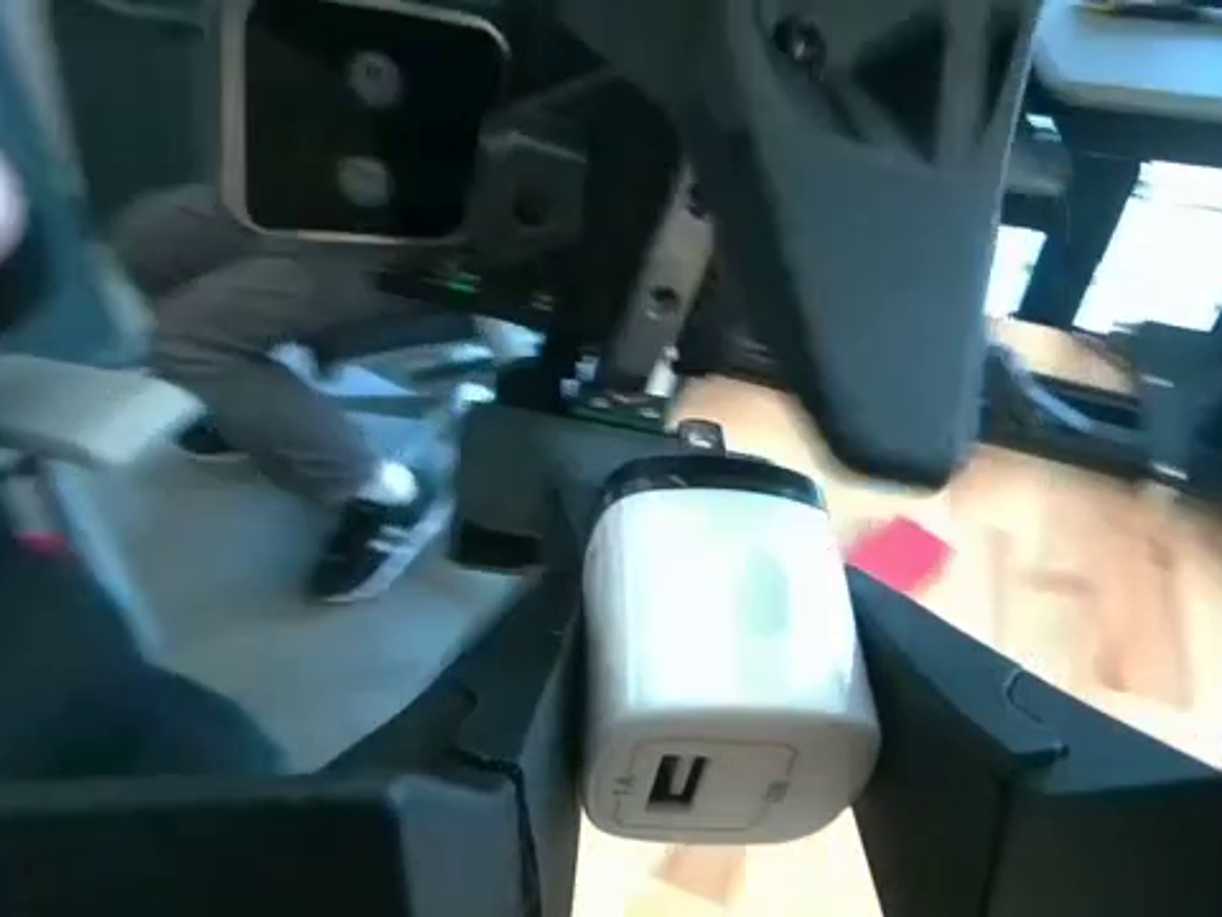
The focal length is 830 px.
Seen from the camera, the white charger block lies at a depth of 0.08 metres.
Side to side, the width of the white charger block is about 0.03 metres.
Lengthwise, the white charger block comes in at around 0.04 metres.
